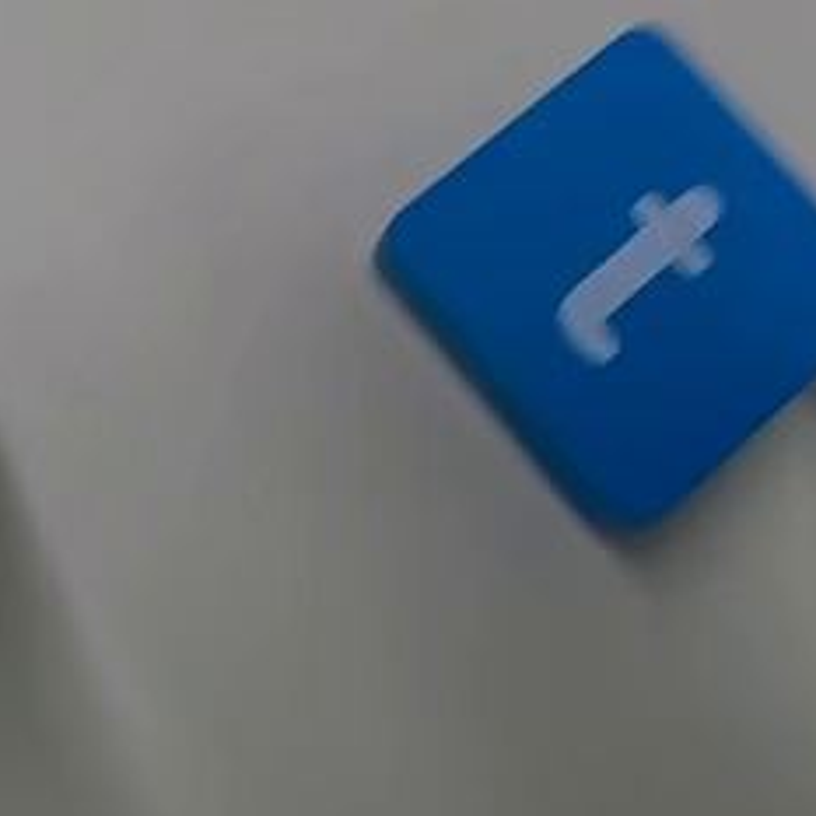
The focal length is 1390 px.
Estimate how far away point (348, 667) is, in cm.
10.4
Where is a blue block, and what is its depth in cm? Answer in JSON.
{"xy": [625, 267], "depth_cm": 10.6}
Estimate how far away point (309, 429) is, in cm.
10.8
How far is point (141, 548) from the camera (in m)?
0.105
